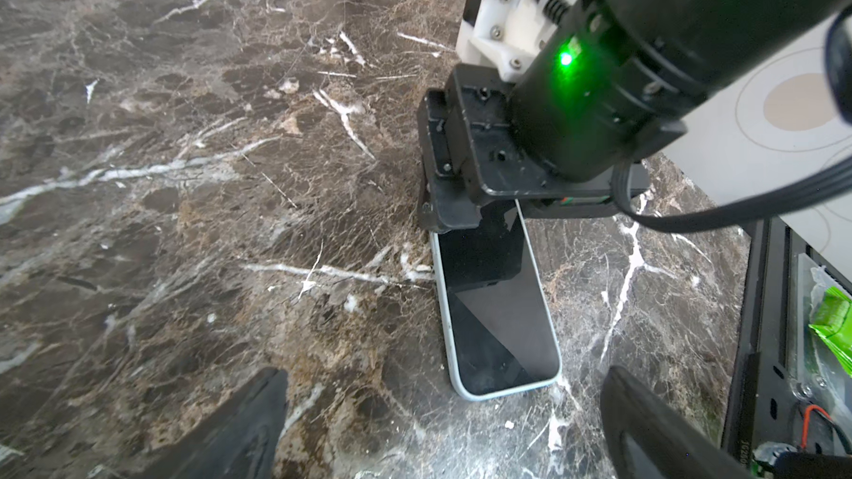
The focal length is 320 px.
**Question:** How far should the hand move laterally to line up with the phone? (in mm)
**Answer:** Right 38 millimeters.

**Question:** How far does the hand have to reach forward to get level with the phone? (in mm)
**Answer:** 89 millimeters.

